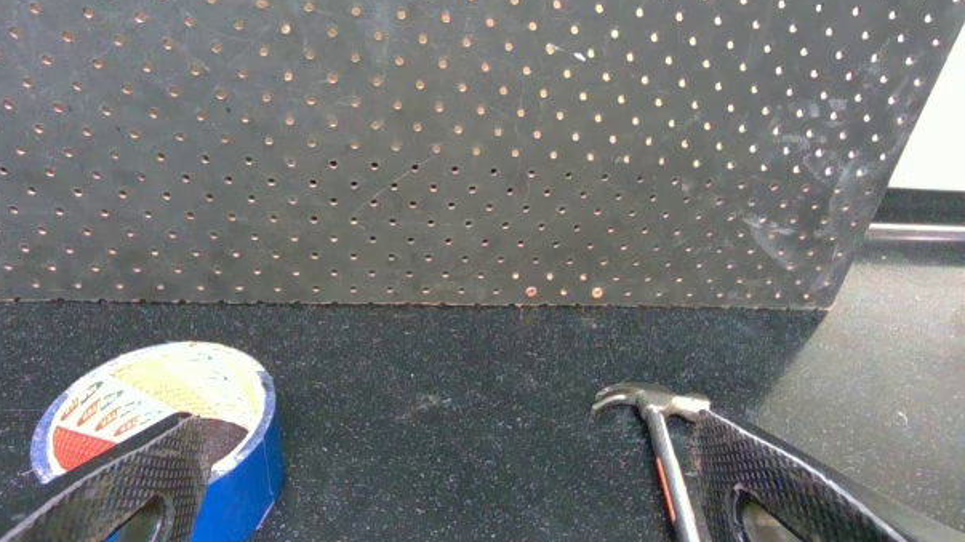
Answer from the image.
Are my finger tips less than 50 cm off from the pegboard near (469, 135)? Yes.
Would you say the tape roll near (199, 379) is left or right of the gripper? Left.
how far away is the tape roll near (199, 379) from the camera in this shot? About 25.7 cm.
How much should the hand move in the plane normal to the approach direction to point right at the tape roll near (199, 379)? Left 12.6 cm, then down 10.1 cm.
